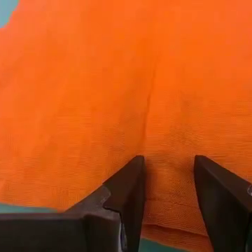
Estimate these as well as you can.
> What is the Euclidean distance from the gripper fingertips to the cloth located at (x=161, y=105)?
about 35 mm
